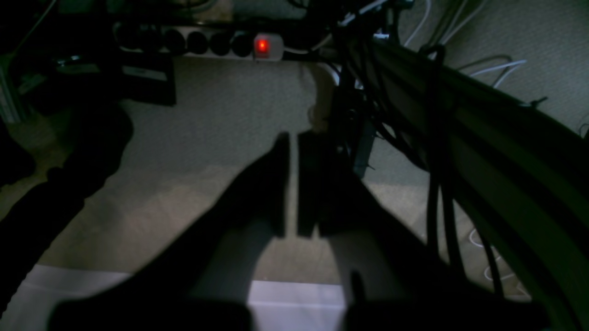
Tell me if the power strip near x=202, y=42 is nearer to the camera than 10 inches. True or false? false
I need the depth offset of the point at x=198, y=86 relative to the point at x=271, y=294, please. -14.6 inches
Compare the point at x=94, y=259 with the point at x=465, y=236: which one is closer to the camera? the point at x=465, y=236
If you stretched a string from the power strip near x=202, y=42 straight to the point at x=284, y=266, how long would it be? 31.2 inches
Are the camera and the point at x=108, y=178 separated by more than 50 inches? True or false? false
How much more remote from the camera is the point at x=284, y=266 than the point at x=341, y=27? 18.8 inches
